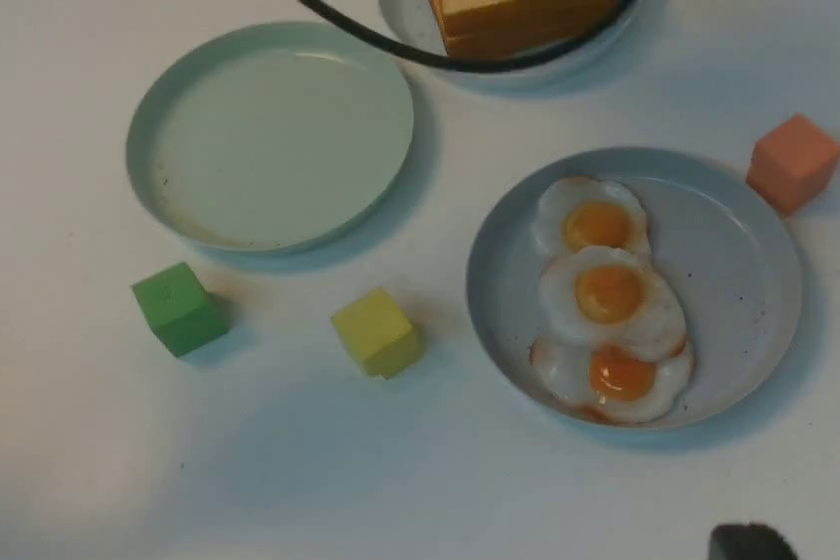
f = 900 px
object width the green cube near (181,311): 3.8 centimetres
the green cube near (181,311) z-depth: 51.3 centimetres
